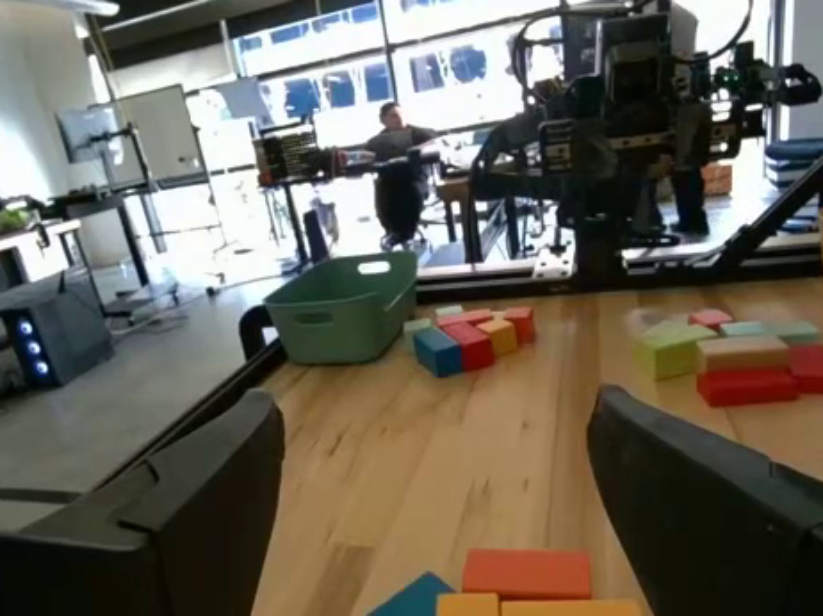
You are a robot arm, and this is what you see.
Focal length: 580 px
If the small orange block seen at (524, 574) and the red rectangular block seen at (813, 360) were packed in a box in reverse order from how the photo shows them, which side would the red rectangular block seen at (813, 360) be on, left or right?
left

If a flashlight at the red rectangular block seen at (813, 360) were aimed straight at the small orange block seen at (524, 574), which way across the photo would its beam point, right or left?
left

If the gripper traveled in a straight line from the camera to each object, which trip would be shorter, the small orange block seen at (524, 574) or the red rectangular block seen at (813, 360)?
the small orange block

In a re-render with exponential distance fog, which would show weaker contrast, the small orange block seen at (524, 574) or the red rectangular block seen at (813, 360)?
the red rectangular block

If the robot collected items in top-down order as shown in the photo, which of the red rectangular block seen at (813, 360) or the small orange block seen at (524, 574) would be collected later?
the small orange block

